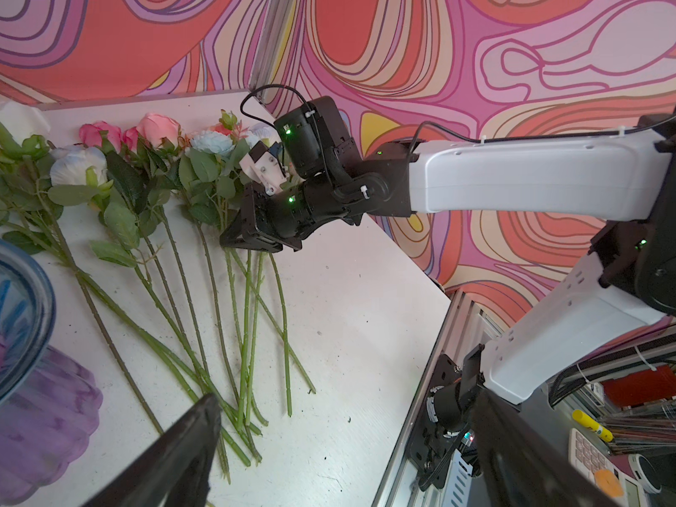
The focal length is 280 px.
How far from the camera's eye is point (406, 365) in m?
0.503

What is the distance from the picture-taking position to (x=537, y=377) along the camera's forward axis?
1.064ft

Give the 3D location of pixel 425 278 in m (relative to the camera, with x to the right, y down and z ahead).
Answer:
(0.207, 0.054, 0.663)

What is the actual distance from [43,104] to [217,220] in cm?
33.8

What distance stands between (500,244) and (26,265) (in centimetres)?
68.9

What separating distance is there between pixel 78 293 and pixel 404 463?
0.469m

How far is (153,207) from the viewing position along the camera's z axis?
0.397 meters

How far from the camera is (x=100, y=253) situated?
0.341 meters

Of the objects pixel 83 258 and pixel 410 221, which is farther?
pixel 410 221

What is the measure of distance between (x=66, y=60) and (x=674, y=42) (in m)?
0.888

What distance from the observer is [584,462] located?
1.806 feet

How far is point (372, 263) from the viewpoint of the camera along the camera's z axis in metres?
0.602

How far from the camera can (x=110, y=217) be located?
0.352m

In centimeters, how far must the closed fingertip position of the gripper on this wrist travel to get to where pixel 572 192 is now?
25.6

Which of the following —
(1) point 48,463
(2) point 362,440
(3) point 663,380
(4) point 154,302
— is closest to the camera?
(1) point 48,463

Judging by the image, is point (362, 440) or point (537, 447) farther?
point (362, 440)

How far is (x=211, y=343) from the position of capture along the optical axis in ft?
1.226

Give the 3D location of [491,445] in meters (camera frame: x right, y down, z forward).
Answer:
(0.043, 0.051, 0.079)

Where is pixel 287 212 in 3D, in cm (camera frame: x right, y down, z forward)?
(-6.2, -4.7, 35.1)

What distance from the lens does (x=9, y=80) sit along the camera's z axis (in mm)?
419

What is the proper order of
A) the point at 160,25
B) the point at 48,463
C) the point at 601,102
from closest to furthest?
the point at 48,463, the point at 601,102, the point at 160,25

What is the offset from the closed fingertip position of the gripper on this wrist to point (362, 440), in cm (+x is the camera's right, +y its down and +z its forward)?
(3.3, 19.5, 30.5)

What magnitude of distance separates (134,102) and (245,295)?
1.343ft

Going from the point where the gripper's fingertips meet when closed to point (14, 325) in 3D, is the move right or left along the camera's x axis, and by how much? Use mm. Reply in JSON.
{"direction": "left", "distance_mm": 166}

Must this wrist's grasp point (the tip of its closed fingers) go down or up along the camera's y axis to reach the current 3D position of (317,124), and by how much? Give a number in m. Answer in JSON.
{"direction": "up", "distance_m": 0.176}

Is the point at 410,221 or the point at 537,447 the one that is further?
the point at 410,221

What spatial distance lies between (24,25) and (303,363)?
580 millimetres
